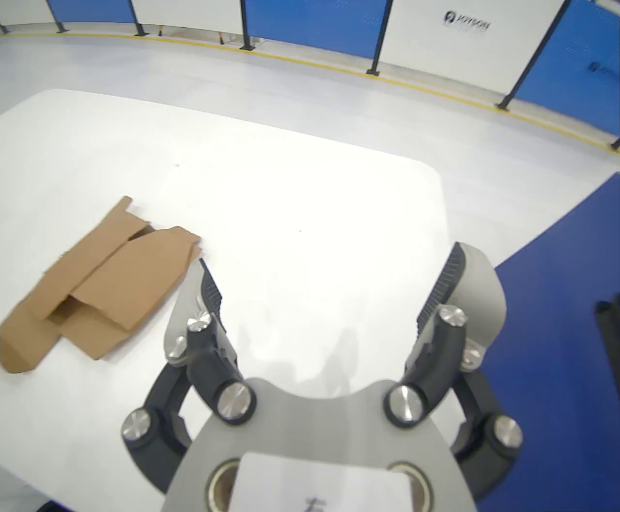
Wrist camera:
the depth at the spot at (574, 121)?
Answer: It's 2.34 meters away.
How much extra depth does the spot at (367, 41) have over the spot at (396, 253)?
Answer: About 1.90 meters.
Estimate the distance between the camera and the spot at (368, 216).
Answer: Depth: 0.41 meters.
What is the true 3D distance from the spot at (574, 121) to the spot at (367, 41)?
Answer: roughly 2.38 meters
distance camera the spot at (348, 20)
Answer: Approximately 2.17 meters.
